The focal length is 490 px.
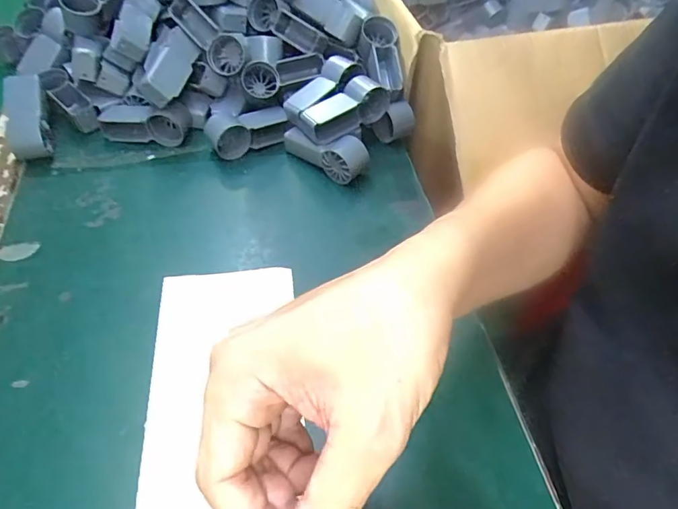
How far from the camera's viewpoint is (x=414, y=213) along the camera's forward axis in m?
0.477

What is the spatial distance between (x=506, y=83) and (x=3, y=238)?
0.492 metres

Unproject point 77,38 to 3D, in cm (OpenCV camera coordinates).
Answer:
(-30.6, -25.2, 57.6)

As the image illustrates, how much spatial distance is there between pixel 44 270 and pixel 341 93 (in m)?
0.322

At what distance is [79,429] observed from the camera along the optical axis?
333 mm

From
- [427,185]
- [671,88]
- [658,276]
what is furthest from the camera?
[427,185]

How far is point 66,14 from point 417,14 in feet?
1.980

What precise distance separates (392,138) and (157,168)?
0.828 ft

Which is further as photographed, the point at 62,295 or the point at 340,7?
the point at 340,7

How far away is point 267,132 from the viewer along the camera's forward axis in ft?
1.713

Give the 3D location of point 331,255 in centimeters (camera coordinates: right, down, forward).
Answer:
(-0.6, 0.1, 44.4)

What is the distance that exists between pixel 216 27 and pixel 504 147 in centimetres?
34.0

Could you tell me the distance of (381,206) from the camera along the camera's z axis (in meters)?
0.483

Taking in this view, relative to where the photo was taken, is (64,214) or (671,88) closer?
(671,88)

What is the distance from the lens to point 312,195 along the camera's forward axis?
49.5cm

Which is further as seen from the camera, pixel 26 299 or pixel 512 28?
pixel 512 28

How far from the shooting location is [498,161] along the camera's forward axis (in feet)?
1.642

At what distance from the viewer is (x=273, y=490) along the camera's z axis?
19.8cm

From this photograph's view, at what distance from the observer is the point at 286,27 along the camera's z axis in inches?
21.65

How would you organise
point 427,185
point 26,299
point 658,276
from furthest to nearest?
point 427,185 → point 26,299 → point 658,276

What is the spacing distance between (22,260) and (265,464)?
1.117ft

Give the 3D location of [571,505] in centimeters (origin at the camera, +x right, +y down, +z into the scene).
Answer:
(14.9, 16.1, 31.6)

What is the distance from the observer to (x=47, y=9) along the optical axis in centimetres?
57.9
